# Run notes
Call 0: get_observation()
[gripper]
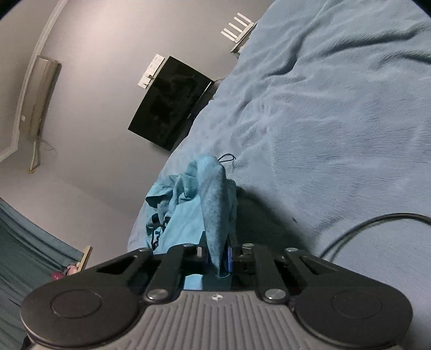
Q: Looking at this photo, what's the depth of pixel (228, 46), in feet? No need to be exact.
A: 6
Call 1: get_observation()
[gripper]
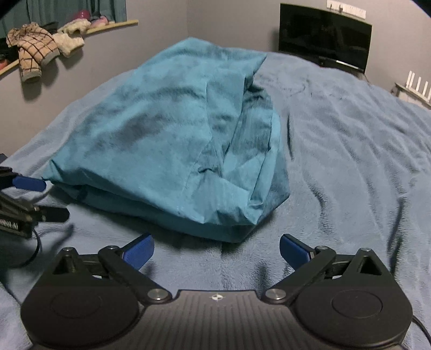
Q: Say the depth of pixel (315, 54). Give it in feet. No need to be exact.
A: 5
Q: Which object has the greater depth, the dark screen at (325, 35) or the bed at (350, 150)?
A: dark screen
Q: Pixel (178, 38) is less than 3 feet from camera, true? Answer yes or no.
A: no
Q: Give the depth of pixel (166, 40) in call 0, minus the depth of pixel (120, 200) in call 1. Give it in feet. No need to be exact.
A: 5
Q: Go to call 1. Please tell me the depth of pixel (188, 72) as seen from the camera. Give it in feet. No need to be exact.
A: 1
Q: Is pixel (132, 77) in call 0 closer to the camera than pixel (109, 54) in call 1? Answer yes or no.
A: no
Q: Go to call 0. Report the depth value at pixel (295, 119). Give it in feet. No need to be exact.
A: 1
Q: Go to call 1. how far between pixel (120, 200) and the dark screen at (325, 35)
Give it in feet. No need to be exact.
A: 6
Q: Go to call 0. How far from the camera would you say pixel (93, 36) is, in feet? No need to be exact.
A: 5
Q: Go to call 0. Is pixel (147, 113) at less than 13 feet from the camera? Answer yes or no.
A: yes
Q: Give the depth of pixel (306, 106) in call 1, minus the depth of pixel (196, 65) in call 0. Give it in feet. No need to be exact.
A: -4
